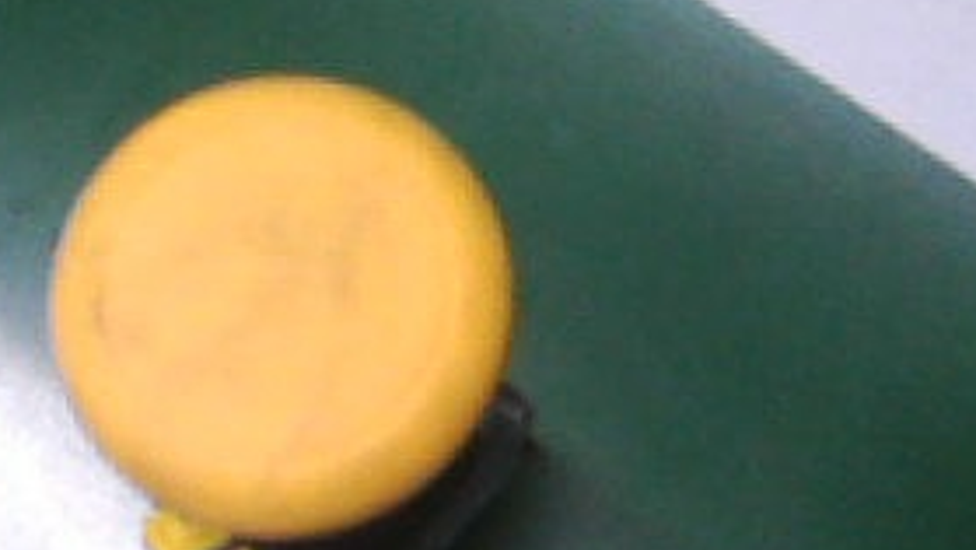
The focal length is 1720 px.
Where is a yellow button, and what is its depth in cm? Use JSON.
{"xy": [285, 278], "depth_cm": 13.3}
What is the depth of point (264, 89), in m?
0.137
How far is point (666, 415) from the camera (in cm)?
21.0
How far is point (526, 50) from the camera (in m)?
0.222
